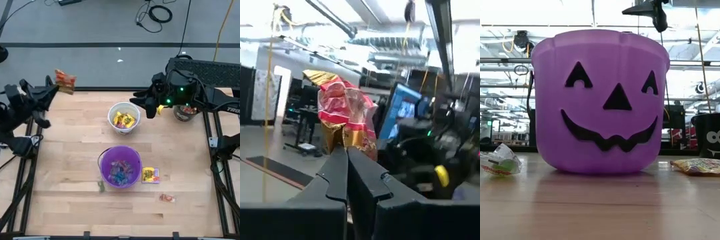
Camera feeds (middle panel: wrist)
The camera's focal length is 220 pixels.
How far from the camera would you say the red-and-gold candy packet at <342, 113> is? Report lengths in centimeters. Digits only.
12
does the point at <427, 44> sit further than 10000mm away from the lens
no
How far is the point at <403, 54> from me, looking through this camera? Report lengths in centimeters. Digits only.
492
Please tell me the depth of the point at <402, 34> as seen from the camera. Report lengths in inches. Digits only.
170
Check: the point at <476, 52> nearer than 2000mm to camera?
no
